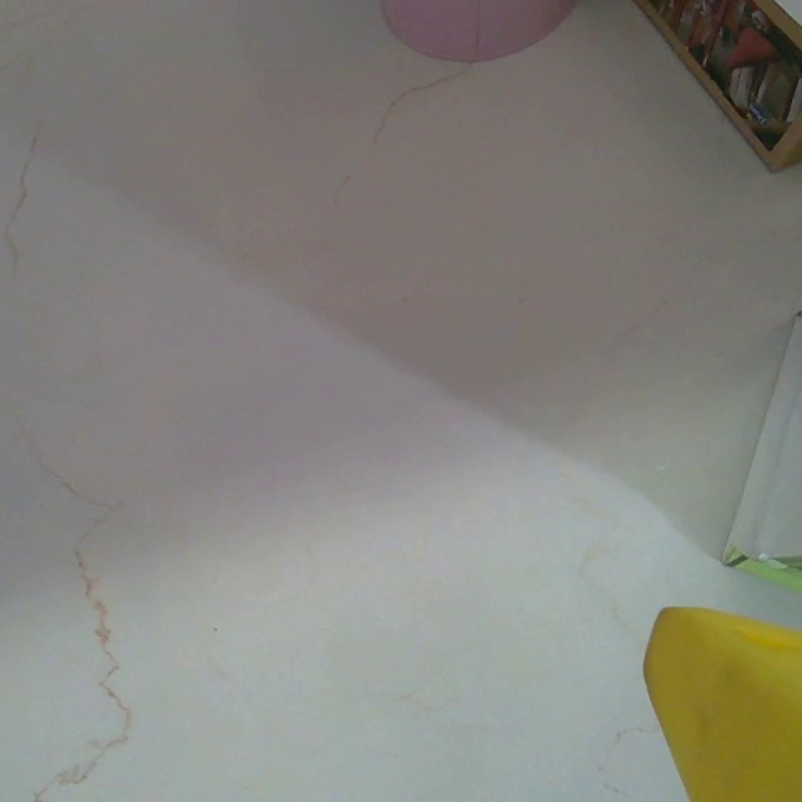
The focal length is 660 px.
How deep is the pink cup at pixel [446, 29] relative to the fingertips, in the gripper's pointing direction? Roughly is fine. around 30 centimetres
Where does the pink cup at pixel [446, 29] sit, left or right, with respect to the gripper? right
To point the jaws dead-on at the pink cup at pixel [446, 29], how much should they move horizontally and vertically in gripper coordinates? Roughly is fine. 7 centimetres right, 10 centimetres up
